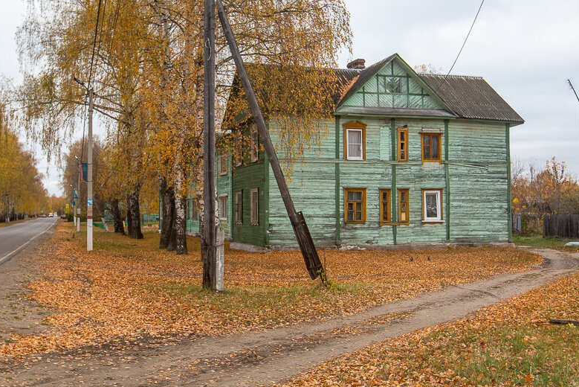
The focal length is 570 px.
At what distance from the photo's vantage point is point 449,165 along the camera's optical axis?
98.8 ft

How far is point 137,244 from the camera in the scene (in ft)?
106

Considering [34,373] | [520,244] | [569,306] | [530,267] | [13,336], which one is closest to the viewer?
[34,373]

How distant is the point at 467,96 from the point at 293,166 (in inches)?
455

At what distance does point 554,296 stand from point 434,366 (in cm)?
668

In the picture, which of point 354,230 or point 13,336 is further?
point 354,230

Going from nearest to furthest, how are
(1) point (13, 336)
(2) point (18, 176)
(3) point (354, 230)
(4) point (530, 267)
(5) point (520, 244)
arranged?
(1) point (13, 336) → (4) point (530, 267) → (3) point (354, 230) → (5) point (520, 244) → (2) point (18, 176)

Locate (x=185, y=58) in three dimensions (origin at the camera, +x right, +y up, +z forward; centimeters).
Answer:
(-319, 413, 1716)

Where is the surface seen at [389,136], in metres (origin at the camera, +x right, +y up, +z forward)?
(5.07, 2.90, 29.17)

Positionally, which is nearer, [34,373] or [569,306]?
[34,373]

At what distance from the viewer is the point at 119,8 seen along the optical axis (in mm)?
16592

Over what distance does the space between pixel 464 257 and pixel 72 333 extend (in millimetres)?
19451

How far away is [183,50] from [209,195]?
23.4 ft

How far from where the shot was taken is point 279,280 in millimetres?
16508

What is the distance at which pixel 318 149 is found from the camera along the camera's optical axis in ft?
89.9

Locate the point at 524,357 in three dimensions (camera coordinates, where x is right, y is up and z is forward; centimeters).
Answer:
(269, -187, 686)

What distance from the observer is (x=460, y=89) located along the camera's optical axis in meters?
32.7

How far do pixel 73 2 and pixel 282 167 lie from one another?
1195cm

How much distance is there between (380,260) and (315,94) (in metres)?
9.48

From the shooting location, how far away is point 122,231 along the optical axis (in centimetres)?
4993

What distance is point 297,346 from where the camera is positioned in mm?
8835

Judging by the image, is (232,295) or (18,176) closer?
(232,295)

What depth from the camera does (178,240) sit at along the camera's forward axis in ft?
77.5
